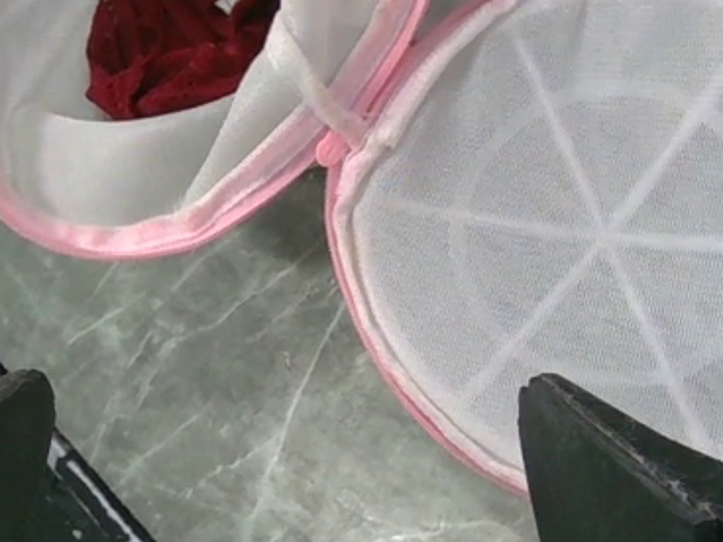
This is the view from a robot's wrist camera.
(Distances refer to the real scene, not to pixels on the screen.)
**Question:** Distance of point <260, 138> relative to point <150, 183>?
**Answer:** 0.042 meters

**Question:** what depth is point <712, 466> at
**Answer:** 0.099 meters

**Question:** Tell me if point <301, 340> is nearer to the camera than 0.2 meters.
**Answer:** no

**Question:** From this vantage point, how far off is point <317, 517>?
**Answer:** 0.291 meters

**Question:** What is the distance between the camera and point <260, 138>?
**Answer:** 0.254 meters

